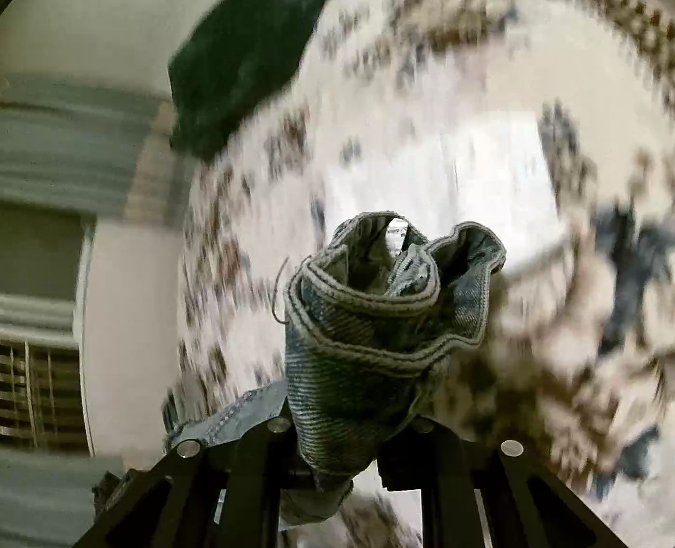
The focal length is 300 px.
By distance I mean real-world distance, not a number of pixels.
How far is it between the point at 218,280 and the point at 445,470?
941 millimetres

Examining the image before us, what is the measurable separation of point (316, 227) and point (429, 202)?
0.265 metres

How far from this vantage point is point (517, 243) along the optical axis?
274 millimetres

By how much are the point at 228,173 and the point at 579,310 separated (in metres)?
1.101

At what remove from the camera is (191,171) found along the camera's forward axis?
163.6 cm

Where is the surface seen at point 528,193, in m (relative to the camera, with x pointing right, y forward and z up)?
(0.202, 0.261, 0.090)

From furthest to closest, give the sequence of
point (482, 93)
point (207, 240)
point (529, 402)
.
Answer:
1. point (207, 240)
2. point (482, 93)
3. point (529, 402)

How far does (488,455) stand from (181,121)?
142.0 centimetres

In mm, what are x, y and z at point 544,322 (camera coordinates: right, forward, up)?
(212, 247, -47)

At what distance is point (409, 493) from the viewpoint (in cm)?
33.7

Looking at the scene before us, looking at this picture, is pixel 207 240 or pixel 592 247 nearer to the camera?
pixel 592 247

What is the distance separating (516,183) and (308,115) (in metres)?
0.558

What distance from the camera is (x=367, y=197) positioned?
41.8 centimetres

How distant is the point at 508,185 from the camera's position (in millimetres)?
278

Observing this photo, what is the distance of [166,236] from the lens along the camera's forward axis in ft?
5.089

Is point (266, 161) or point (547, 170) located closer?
point (547, 170)

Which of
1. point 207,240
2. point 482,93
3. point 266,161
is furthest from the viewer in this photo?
point 207,240

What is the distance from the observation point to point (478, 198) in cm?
30.7

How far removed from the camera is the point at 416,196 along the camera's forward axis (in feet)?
1.165

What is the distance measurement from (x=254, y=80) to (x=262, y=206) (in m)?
0.485

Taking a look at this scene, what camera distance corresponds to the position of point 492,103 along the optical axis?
0.310m

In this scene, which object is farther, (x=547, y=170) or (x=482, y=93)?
(x=482, y=93)

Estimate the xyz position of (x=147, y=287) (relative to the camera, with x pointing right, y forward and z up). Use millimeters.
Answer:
(-1061, 1412, -59)
